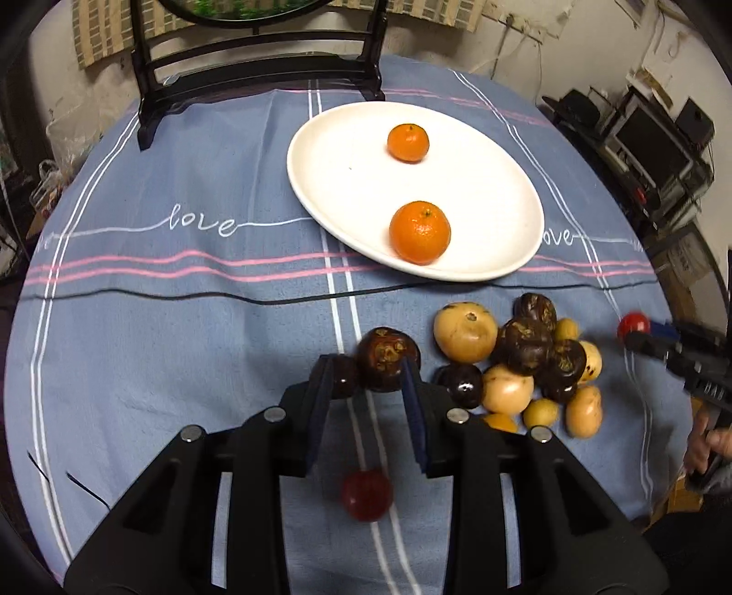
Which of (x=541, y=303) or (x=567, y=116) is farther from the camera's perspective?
(x=567, y=116)

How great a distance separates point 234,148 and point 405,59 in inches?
17.90

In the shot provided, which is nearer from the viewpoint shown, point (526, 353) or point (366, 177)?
point (526, 353)

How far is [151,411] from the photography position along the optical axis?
13.4cm

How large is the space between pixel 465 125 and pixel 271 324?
323 mm

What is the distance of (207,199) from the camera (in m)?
0.22

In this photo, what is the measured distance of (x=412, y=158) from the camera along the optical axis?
26.8 centimetres

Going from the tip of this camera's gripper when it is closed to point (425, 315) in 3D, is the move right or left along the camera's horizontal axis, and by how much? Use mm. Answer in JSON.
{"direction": "right", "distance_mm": 44}

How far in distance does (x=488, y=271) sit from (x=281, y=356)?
15.8 cm

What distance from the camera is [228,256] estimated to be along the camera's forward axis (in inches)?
7.87

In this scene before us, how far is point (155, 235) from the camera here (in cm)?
19.2

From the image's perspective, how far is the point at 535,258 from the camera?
246mm

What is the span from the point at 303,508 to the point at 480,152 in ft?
1.27

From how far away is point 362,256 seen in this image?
0.715 ft

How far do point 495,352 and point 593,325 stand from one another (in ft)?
0.51

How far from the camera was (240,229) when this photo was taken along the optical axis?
0.700 ft

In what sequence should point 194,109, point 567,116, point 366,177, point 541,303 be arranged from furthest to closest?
1. point 567,116
2. point 194,109
3. point 366,177
4. point 541,303

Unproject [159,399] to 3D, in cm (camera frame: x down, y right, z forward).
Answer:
(7.3, -13.7, 13.9)

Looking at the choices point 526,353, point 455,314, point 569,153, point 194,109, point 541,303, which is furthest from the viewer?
point 569,153

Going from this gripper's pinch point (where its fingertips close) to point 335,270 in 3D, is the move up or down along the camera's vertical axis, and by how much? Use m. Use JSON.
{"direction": "up", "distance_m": 0.050}

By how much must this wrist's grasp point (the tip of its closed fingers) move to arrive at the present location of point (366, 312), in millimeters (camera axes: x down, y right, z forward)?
(-19, 0, 69)

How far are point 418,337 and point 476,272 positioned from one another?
6.2cm

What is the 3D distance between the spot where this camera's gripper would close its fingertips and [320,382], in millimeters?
36

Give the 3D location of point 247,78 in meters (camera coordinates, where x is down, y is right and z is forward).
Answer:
(-0.308, -0.172, 0.296)

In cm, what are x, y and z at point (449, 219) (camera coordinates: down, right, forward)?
(-6.6, 7.8, 24.8)

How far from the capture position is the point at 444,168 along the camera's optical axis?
0.933 ft
